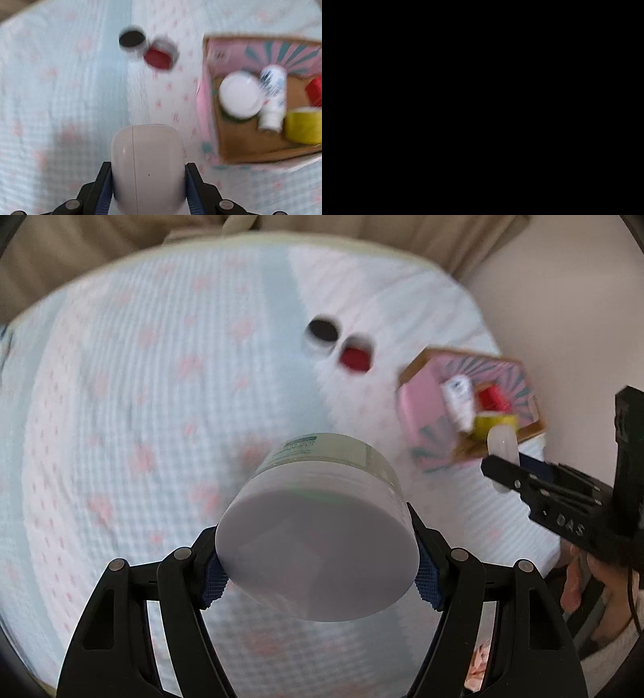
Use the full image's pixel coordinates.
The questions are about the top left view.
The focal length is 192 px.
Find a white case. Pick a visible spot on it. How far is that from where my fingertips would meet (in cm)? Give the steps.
Where the fingertips would meet: pixel (149, 170), depth ≈ 12.9 cm
White case: pixel (148, 171), depth ≈ 9.8 cm
Forward = object depth - fingertip depth = 9.8 - 12.9 = -3.1 cm
Right of the fingertips ≈ 0.0 cm
Down from the fingertips ≈ -0.8 cm
Straight-line distance = √(forward² + right² + down²) = √((-3.1)² + 0.0² + (-0.8)²) = 3.2 cm
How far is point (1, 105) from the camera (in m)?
0.42
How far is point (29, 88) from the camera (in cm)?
40.9
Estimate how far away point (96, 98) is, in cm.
35.6
